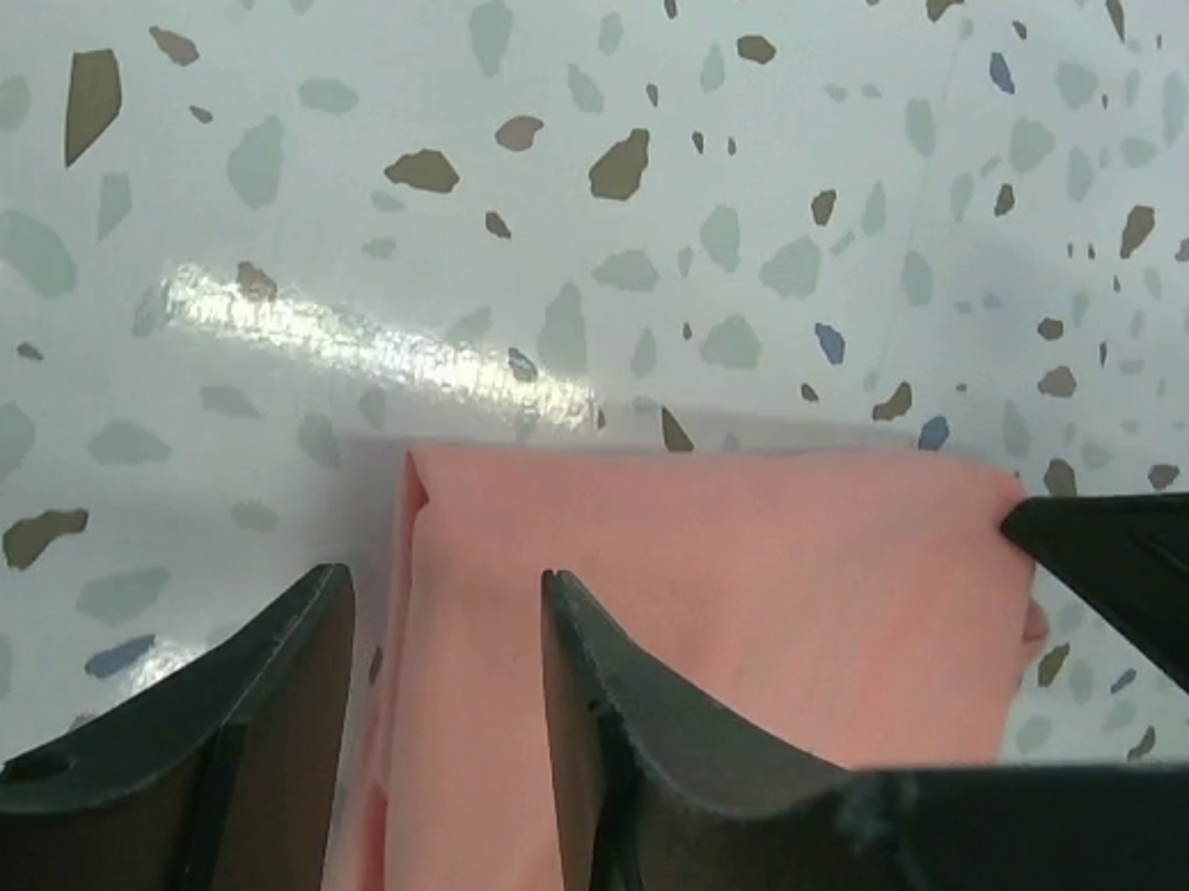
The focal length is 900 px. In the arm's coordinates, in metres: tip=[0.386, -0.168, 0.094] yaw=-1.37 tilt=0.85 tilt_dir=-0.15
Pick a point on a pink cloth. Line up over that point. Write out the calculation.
Pink cloth: pixel (841, 594)
Going straight down, the gripper lands at: (334, 518)
Gap right in the picture ≈ 0.135 m
Gap up in the picture ≈ -0.024 m
Picture right, in the arm's axes = (cos(yaw), sin(yaw)) = (cos(-1.37), sin(-1.37)) = (0.199, -0.980)
Picture up, in the arm's axes = (-sin(yaw), cos(yaw)) = (0.980, 0.199)
Move = gap right * picture right + gap up * picture up = 0.135 * (0.199, -0.980) + (-0.024) * (0.980, 0.199) = (0.003, -0.137) m
Target = tip + move = (0.386, -0.168) + (0.003, -0.137) = (0.389, -0.305) m
Distance to move = sqrt(0.003^2 + (-0.137)^2) = 0.137 m
Lined up before moving (within 0.02 m)? 0.137 >= 0.02, so no
